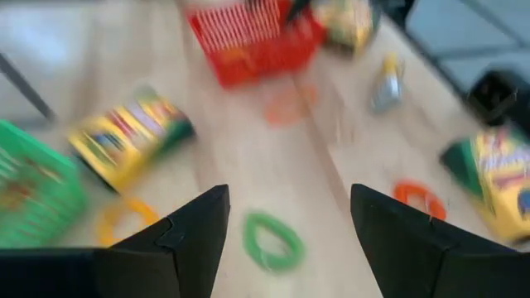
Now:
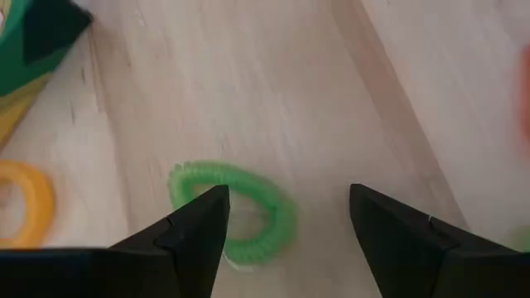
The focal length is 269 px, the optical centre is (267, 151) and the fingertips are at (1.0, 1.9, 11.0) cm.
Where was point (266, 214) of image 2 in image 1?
[289, 247]
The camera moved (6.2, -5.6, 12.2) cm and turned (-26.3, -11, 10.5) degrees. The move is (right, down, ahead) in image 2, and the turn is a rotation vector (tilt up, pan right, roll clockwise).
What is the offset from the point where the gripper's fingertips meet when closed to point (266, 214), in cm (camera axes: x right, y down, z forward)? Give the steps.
Match in image 1: (289, 247)
Lens distortion: small
With the camera's turn undone = (289, 247) rotated by (26.3, 11, -10.5) degrees = (346, 111)
Parallax in y = 111 - 214 = -103 px
Pixels from centre = 111 - 151 = -40 px
Depth = (focal length × move down - pixels from centre × move ahead) / parallax = (269 × (-5.6) - (-40) × 12.2) / (-103) = (-1506.4 - (-488)) / (-103) = -1018.4 / (-103) = 9.9 cm
Right of the camera = (x - centre x) × depth / focal length = (266 - 267) × 9.9 / 269 = 0.0 cm
Down from the camera = (y - centre y) × depth / focal length = (214 - 151) × 9.9 / 269 = 2.3 cm
Offset = (right, down, depth) - fingertips = (0.0, 2.3, 9.9) - (1.0, 1.9, 11.0) = (-1.0, 0.4, -1.1) cm
Would the fingertips close on that exact spot? yes
